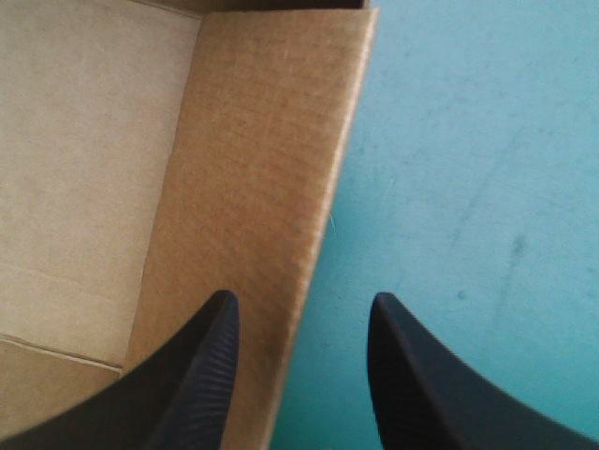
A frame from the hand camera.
Depth of the spot at x=33, y=315 from the viewer? (in inches) A rough figure will do. Use a full sentence.
Answer: The image puts the spot at x=33, y=315 at a depth of 9in.
Range to the spot at x=406, y=143? (in inches) A rough figure will do. Use a full sentence.
Answer: The distance from the camera to the spot at x=406, y=143 is 9in.
Need to know the nearer one: the spot at x=438, y=373 or the spot at x=269, y=313. Use a full sentence.
Answer: Of the two, the spot at x=438, y=373 and the spot at x=269, y=313, the one nearest the camera is the spot at x=438, y=373.
How far is the spot at x=438, y=373 from the spot at x=406, y=143? (in inches) A rough figure will do. Use a full sentence.
Answer: The direct distance between the spot at x=438, y=373 and the spot at x=406, y=143 works out to 6in.
what depth is the spot at x=543, y=22 at
(in inches) A rough figure will do. Tell me briefly.
Answer: From the lens, the spot at x=543, y=22 is about 9in away.
What distance separates the spot at x=174, y=371 from the camera? (in inches) A rough figure will do. Use a full sentence.
Answer: In this image, the depth of the spot at x=174, y=371 is roughly 3in.
